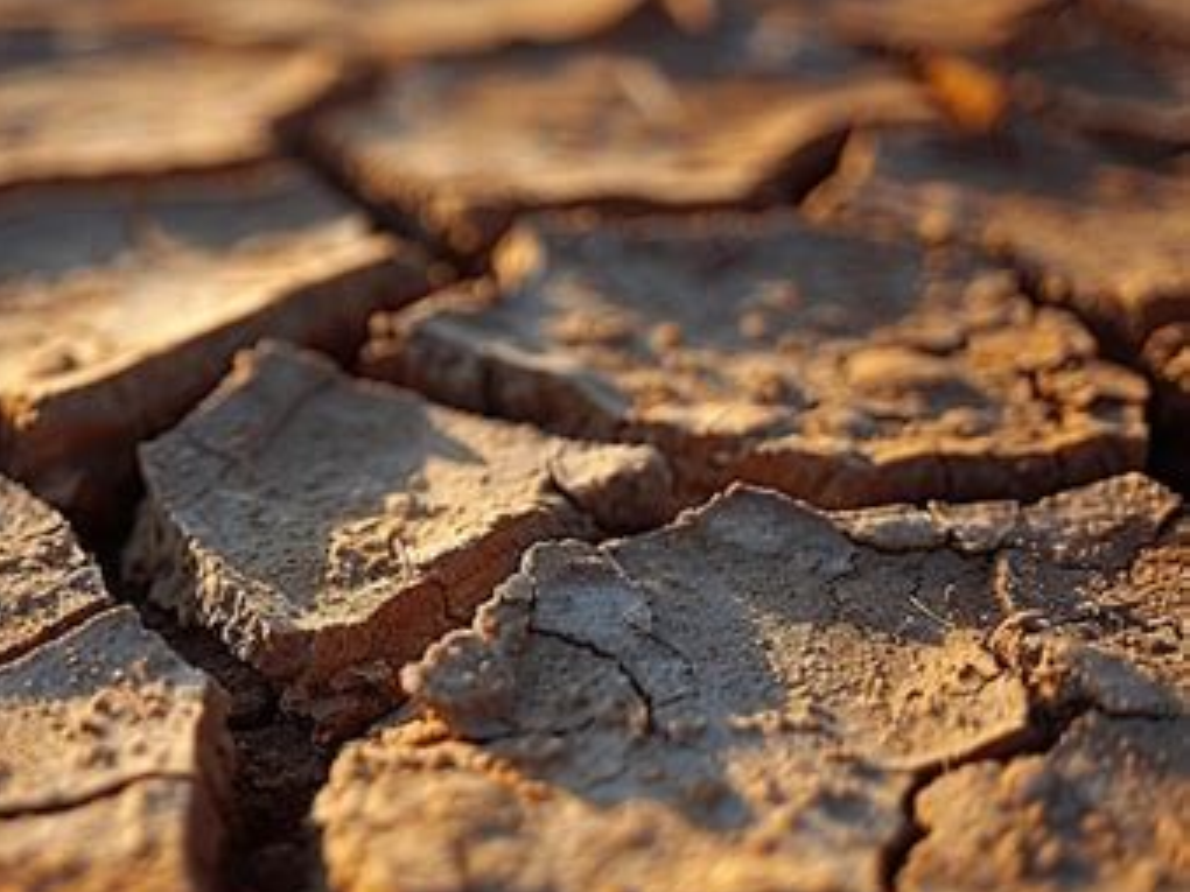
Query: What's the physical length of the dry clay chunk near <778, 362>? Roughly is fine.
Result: ~120 mm
